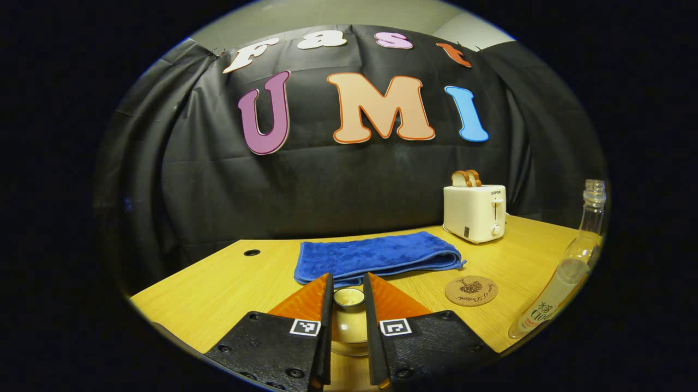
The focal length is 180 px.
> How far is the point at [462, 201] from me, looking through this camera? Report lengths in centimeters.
about 42.0 cm
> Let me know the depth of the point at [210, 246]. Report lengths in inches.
about 19.6 in
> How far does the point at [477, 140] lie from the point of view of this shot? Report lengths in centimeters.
about 54.3 cm
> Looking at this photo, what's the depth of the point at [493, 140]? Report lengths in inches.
about 21.3 in
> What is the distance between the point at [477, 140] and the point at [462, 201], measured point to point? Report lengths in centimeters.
about 36.7 cm
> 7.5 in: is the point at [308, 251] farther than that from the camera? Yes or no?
yes
